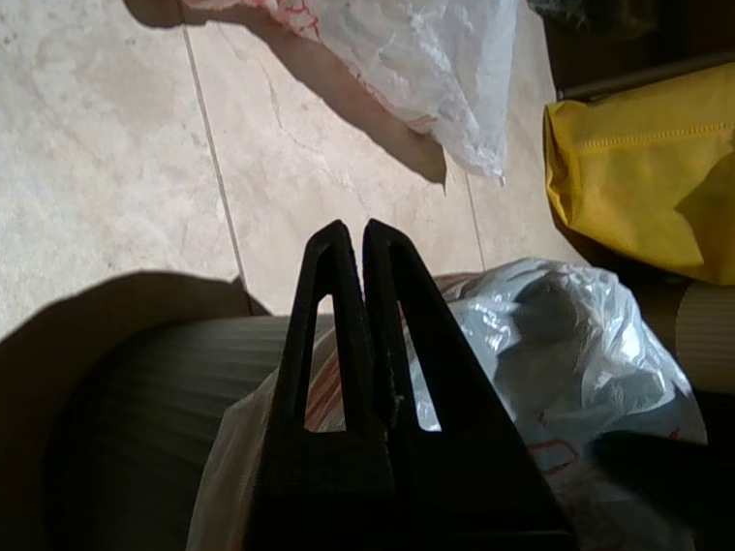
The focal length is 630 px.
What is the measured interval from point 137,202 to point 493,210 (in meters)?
0.398

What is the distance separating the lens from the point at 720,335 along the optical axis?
0.686m

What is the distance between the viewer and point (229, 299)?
0.447 meters

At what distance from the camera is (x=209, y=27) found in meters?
0.425

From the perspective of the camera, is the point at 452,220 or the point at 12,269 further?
the point at 452,220

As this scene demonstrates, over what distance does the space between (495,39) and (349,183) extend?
16.5 centimetres

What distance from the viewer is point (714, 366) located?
69.9cm

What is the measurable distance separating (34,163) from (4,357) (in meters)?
0.114

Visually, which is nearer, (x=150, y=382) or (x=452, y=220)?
(x=150, y=382)

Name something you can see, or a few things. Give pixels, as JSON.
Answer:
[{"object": "bin", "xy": [137, 426]}]

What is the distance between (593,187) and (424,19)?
37.3 centimetres

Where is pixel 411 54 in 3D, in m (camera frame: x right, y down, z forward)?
(0.028, -0.149, 0.427)

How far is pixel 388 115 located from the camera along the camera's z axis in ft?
1.848

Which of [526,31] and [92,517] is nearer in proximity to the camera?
[92,517]

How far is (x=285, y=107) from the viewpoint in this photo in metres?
0.477

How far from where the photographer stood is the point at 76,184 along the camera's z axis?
36.2 cm

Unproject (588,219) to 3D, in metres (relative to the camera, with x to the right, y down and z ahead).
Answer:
(0.242, -0.063, 0.726)

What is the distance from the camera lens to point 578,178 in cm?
71.2
